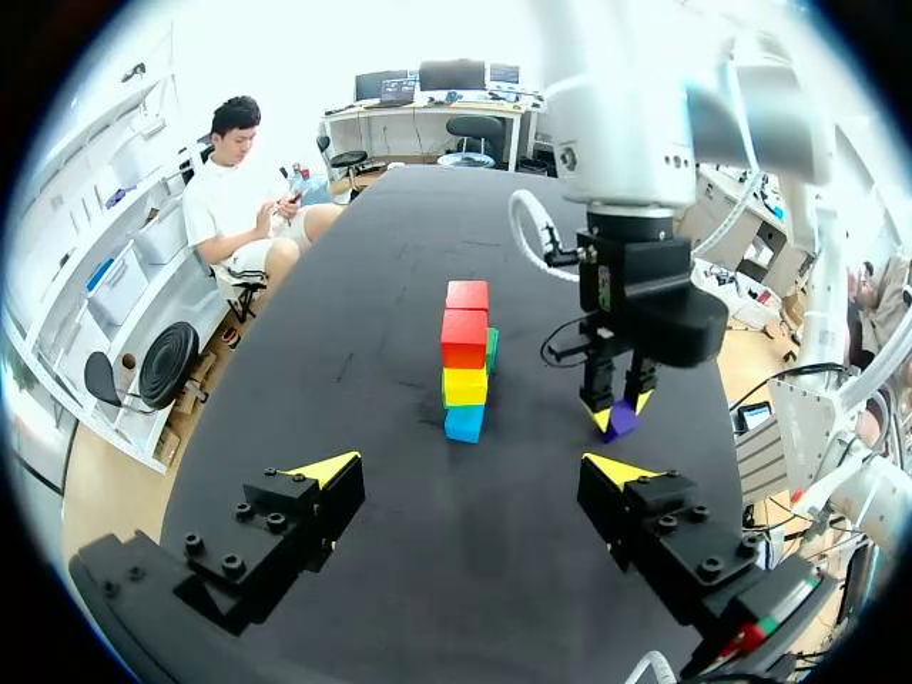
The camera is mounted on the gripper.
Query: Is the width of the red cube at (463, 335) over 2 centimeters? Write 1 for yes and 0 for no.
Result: 1
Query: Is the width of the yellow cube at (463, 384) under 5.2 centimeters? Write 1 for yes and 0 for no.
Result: 1
